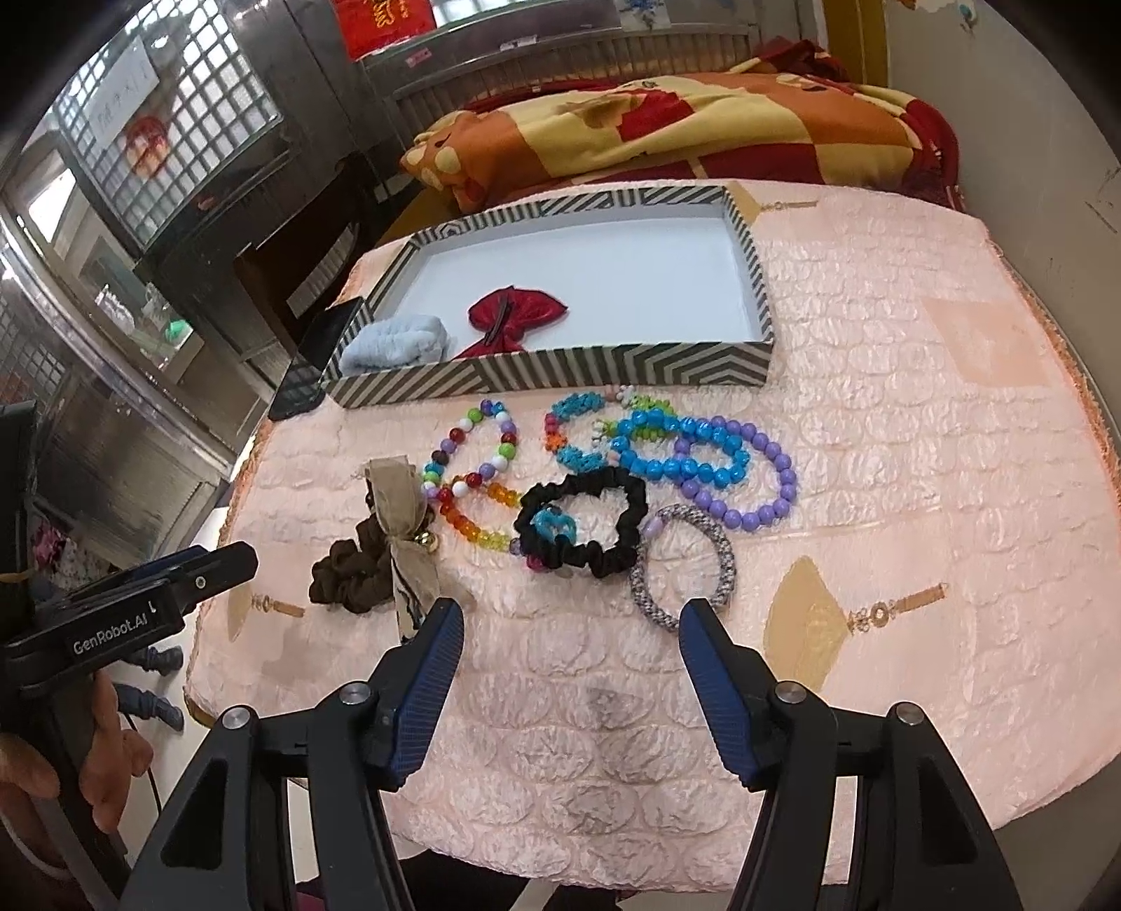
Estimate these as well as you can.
> If the black scrunchie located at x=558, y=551 were slid to the striped box located at x=667, y=361, which way would it move in the image, down or up?
up
> Check this for me: is the black scrunchie wider than 1.3 inches? Reply YES or NO.
YES
> What 3D move in camera directions (left/right, up/down, forward/back) takes the black scrunchie located at x=558, y=551 to the position of the dark red velvet bow clip located at x=511, y=311? (in inches) Count right and up and forward as positive.
[-1.4, 6.4, 3.8]
